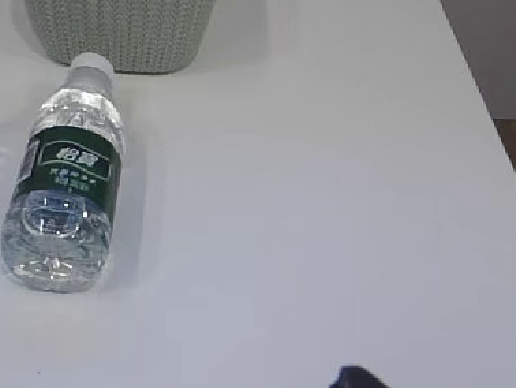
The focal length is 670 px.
the bottle broader than 9 cm
No.
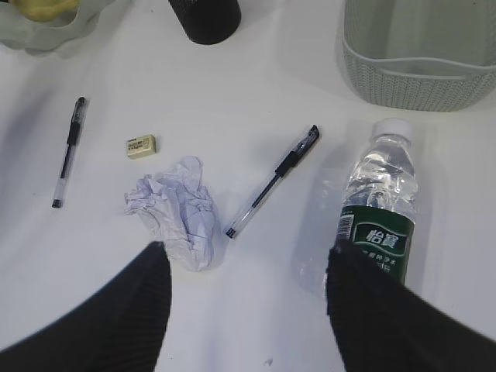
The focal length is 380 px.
the crumpled waste paper broader than 3 cm
Yes.
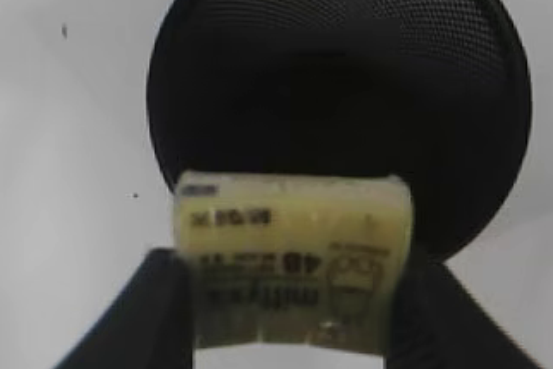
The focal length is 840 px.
the eraser broader than 1.4 cm
Yes.
